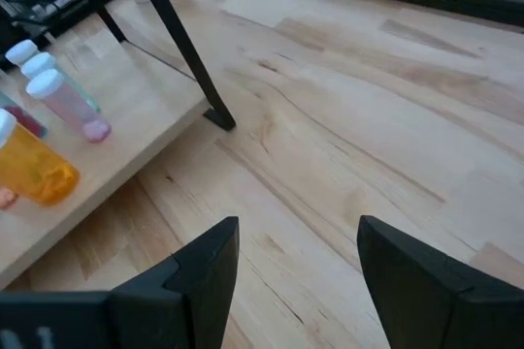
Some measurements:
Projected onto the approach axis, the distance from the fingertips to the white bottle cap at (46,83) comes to 148 mm.
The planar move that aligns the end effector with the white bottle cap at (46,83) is 177 mm to the left and 38 mm up.
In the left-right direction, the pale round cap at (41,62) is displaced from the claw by 197 mm to the left.
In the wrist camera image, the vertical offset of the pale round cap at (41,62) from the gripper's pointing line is 52 mm up.
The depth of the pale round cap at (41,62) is 258 mm.
